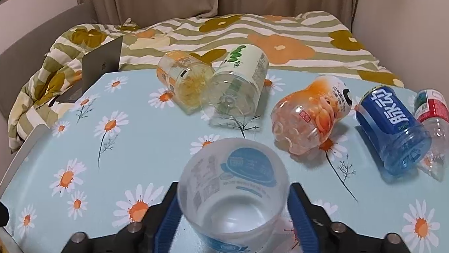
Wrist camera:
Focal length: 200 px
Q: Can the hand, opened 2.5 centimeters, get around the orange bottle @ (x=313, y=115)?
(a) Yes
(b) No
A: (b)
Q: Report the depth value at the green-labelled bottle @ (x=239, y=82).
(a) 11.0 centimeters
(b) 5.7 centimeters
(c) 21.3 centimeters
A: (c)
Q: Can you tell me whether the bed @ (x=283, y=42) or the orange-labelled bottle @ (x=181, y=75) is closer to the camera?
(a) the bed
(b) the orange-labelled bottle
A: (b)
